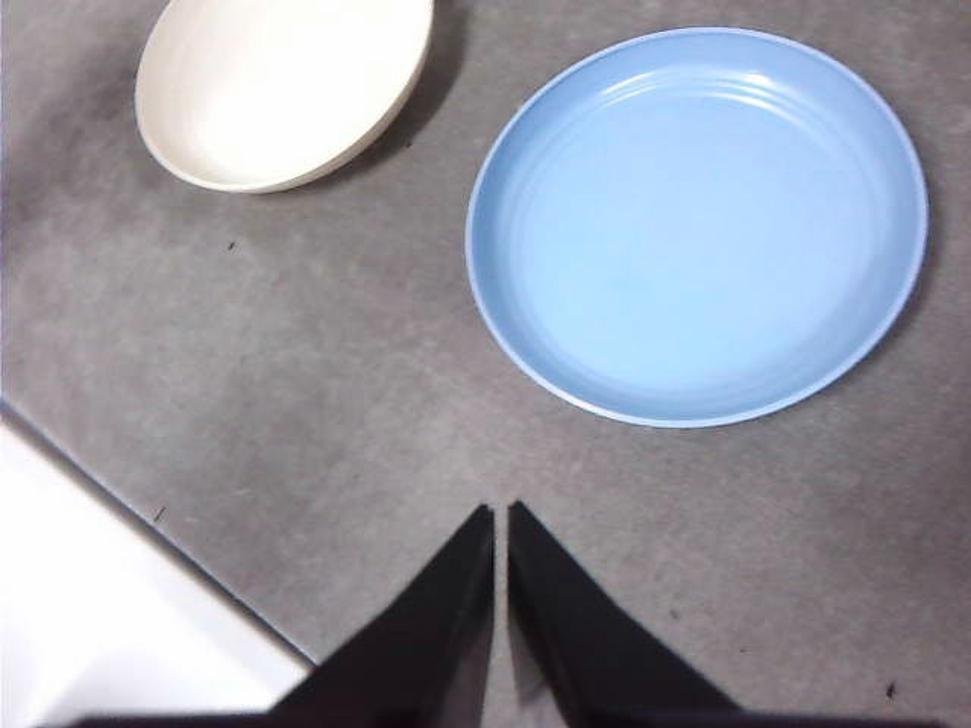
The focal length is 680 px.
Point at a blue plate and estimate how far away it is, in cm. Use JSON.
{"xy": [695, 231], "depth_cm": 32.7}
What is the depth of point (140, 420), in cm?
38.8
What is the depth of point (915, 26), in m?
0.332
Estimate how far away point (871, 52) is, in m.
0.335
